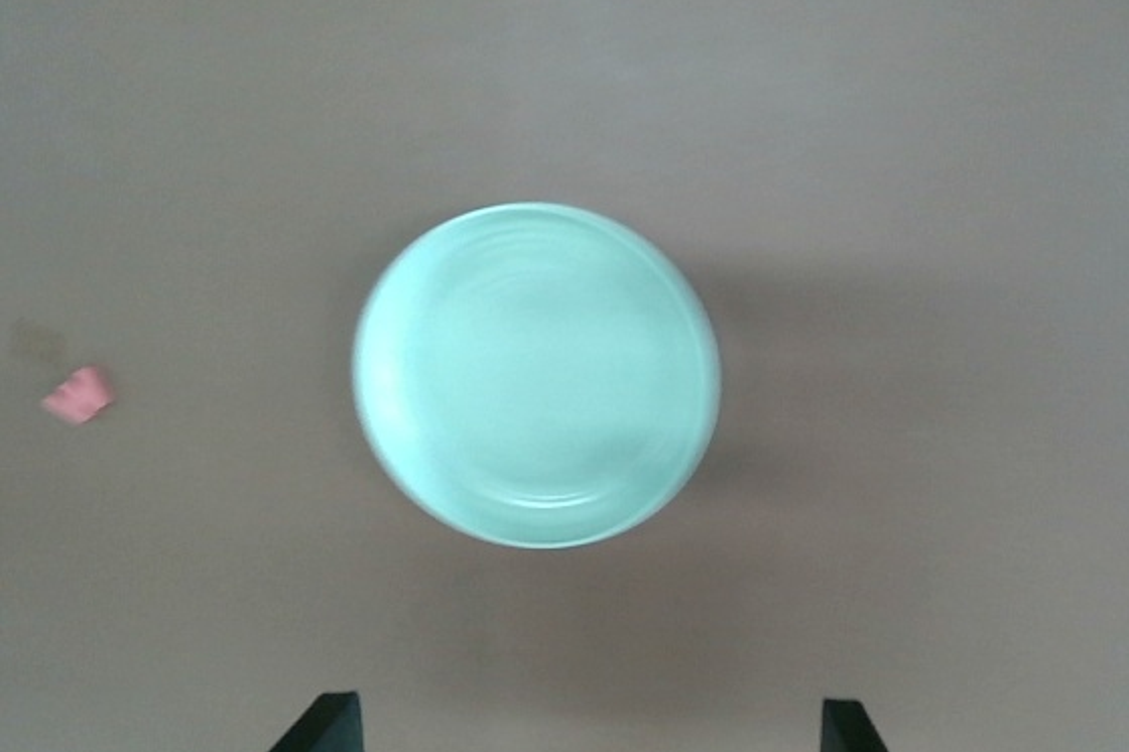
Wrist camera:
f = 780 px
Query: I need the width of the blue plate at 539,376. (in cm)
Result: ~20 centimetres.
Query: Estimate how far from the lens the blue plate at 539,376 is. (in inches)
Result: ~18 inches.
